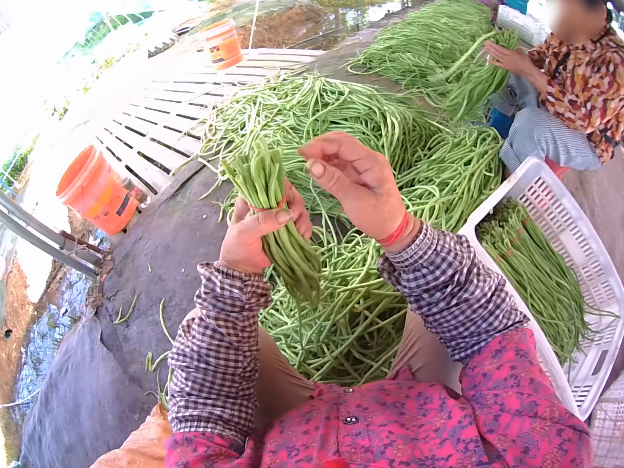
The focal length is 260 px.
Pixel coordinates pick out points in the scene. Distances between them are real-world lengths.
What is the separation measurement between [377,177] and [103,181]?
116.4 cm

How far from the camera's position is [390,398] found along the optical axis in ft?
0.822

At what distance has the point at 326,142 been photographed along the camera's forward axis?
0.738ft

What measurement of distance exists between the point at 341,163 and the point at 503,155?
1.957ft

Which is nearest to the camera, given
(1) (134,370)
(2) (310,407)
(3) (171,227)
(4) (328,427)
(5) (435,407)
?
(5) (435,407)

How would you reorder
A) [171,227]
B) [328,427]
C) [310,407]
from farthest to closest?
[171,227]
[310,407]
[328,427]

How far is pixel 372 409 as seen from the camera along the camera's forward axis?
0.237 m

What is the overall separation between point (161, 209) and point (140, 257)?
23.2cm

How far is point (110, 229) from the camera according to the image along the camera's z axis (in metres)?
0.949

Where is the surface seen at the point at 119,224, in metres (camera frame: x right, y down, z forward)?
(-0.914, -0.042, 0.988)

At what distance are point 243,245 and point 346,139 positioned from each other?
0.144m

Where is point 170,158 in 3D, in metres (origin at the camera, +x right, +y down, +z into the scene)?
(-0.748, -0.400, 1.188)

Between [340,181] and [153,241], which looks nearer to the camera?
[340,181]

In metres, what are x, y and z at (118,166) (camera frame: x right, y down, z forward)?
(-1.296, -0.449, 1.344)

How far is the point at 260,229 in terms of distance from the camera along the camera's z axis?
0.243 meters

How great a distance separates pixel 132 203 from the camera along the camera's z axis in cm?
102.9

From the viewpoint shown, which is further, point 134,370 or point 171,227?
point 171,227

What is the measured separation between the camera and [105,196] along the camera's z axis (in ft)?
2.888

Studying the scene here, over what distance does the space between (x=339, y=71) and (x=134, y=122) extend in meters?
1.664

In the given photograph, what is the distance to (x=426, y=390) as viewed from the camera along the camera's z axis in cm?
23.8

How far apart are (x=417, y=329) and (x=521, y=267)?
40.1 cm

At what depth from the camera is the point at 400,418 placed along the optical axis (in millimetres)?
208

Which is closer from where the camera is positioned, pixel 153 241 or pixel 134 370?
pixel 134 370
